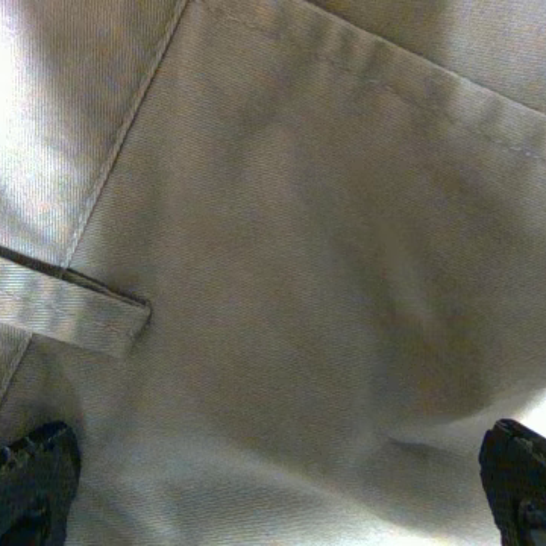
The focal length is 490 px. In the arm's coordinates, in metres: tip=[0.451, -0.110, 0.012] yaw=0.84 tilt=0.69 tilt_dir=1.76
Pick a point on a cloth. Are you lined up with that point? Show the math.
Cloth: at (369, 260)
Spot straight below the gripper: (269, 444)
Gap right in the image ≈ 0.018 m
Gap up in the image ≈ 0.037 m
Image right, in the arm's axes = (cos(yaw), sin(yaw)) = (cos(0.84), sin(0.84)) = (0.667, 0.745)
Image up, in the arm's axes = (-sin(yaw), cos(yaw)) = (-0.745, 0.667)
Move = gap right × image right + gap up × image up = 0.018 × (0.667, 0.745) + 0.037 × (-0.745, 0.667) = (-0.016, 0.038) m
Target = tip + move = (0.451, -0.110) + (-0.016, 0.038) = (0.435, -0.072) m
Length of the move = √((-0.016)² + 0.038²) = 0.041 m
Lined up (within 0.02 m)? 0.041 ≥ 0.02, so no
